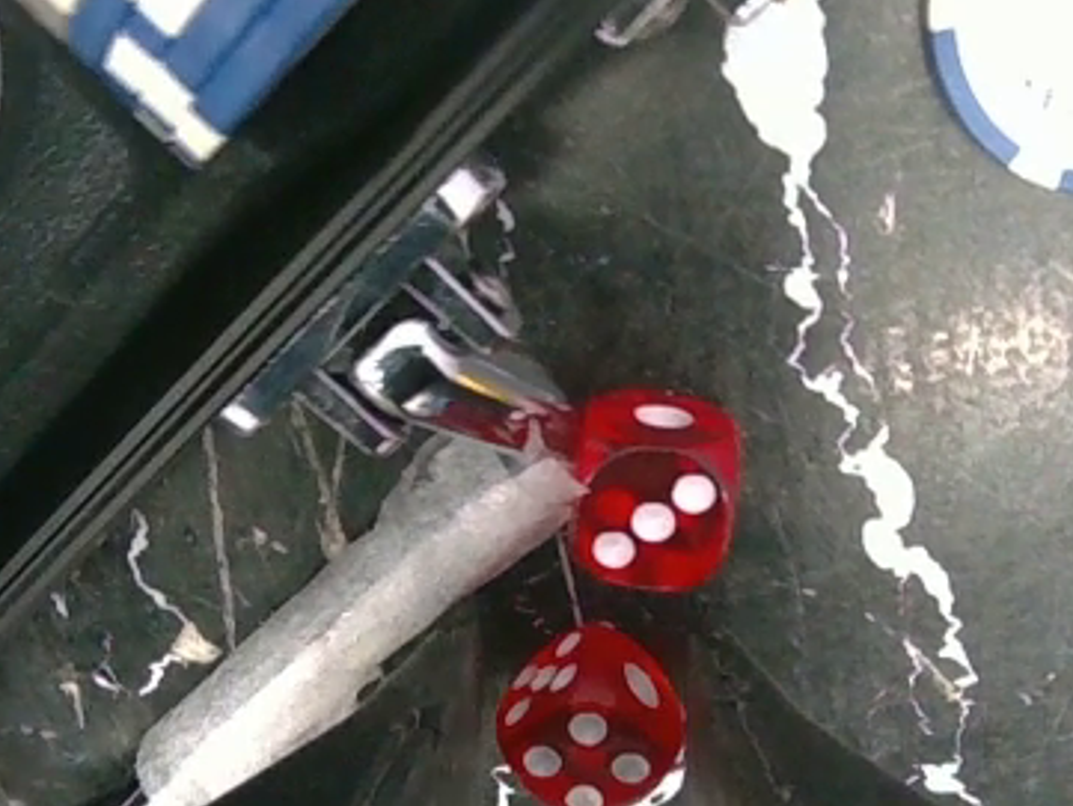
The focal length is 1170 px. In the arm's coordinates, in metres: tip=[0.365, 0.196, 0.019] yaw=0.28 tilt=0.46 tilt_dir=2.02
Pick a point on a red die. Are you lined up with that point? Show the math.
Red die: pixel (587, 715)
Spot straight below the gripper: (581, 657)
Error right in the picture ≈ 0.002 m
Error up in the picture ≈ -0.002 m
Picture right, in the arm's axes = (cos(yaw), sin(yaw)) = (cos(0.28), sin(0.28)) = (0.961, 0.276)
Picture up, in the arm's axes = (-sin(yaw), cos(yaw)) = (-0.276, 0.961)
Move = error right · picture right + error up · picture up = 0.002 · (0.961, 0.276) + (-0.002) · (-0.276, 0.961) = (0.002, -0.001) m
Goal = tip + move = (0.365, 0.196) + (0.002, -0.001) = (0.367, 0.195) m
Distance to move = √(0.002² + (-0.001)²) = 0.002 m
Lined up (within 0.02 m)? 0.002 < 0.02, so yes
